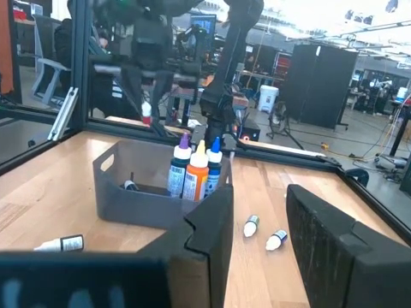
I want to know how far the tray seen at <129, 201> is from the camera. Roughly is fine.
about 35 centimetres
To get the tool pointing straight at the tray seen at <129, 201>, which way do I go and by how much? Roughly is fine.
left: 14 centimetres, down: 13 centimetres
